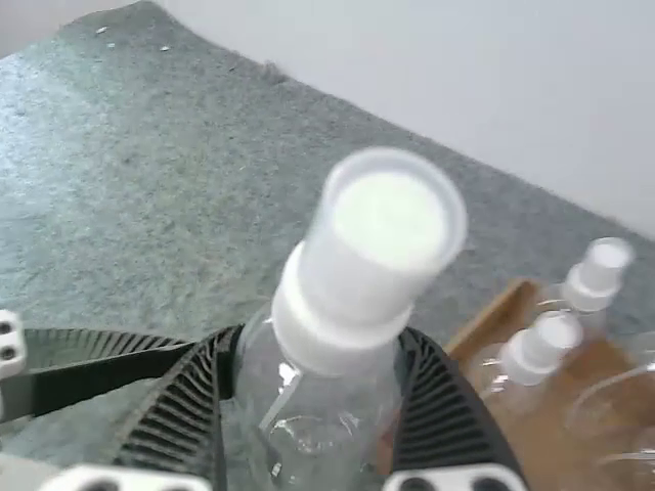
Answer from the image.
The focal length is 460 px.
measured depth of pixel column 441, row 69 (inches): 21.8
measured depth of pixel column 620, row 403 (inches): 14.5
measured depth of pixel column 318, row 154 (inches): 20.5
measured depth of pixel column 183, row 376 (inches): 4.1
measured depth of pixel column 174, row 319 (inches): 14.8
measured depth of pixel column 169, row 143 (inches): 20.3
